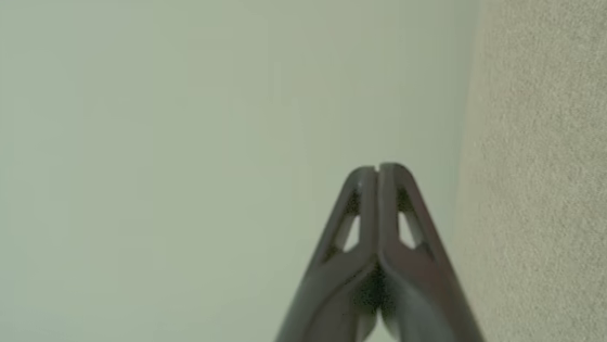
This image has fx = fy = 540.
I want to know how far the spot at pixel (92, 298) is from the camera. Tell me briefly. About 39.3 in from the camera.
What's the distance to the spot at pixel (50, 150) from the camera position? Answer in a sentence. I'd say 32.8 in.
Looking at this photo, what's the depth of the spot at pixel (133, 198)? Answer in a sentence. It's roughly 34.8 in from the lens.
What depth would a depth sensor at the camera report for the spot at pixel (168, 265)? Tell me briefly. 37.9 in or so.
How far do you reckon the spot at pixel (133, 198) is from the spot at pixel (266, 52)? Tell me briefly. approx 12.8 in
